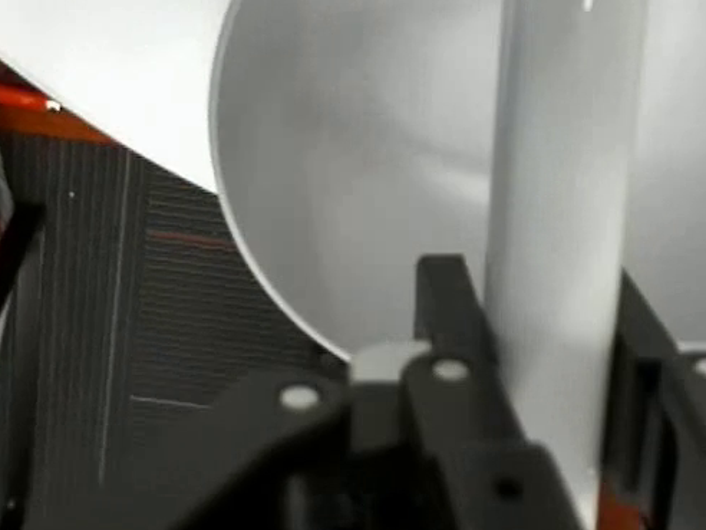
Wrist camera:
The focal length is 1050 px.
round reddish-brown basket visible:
NO
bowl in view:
YES
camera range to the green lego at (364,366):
can't see any green lego
